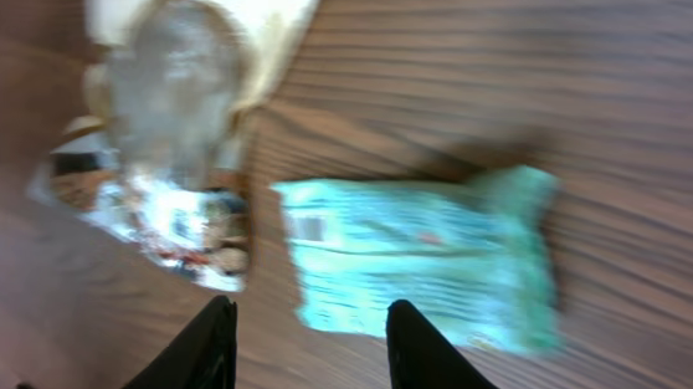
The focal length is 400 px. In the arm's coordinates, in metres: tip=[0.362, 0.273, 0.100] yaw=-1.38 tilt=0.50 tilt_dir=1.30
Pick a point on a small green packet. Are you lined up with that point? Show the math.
Small green packet: at (431, 242)
Where the gripper would land: (413, 218)
Error right in the picture ≈ 0.008 m
Error up in the picture ≈ -0.010 m
Picture right, in the arm's axes = (cos(yaw), sin(yaw)) = (cos(-1.38), sin(-1.38)) = (0.190, -0.982)
Picture up, in the arm's axes = (-sin(yaw), cos(yaw)) = (0.982, 0.190)
Move = error right × picture right + error up × picture up = 0.008 × (0.190, -0.982) + (-0.010) × (0.982, 0.190) = (-0.008, -0.010) m
Target = tip + move = (0.362, 0.273) + (-0.008, -0.010) = (0.354, 0.263) m
Length of the move = √((-0.008)² + (-0.010)²) = 0.013 m
Lined up (within 0.02 m)? 0.013 < 0.02, so yes
